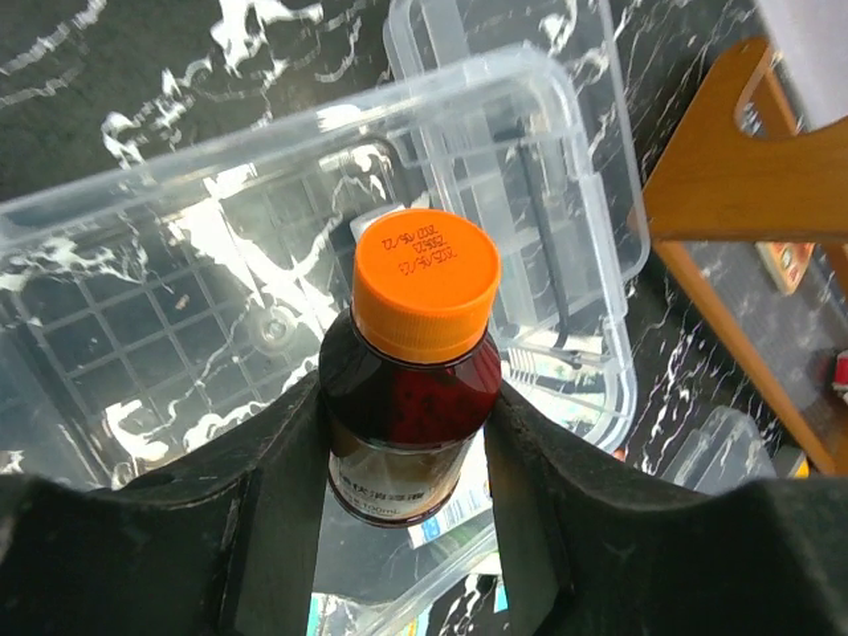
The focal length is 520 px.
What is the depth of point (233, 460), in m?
0.086
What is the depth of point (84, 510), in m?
0.042
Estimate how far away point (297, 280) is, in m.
0.265
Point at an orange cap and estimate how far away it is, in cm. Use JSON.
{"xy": [425, 264], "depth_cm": 10.1}
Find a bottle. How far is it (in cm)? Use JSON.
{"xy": [407, 358], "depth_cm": 10.6}
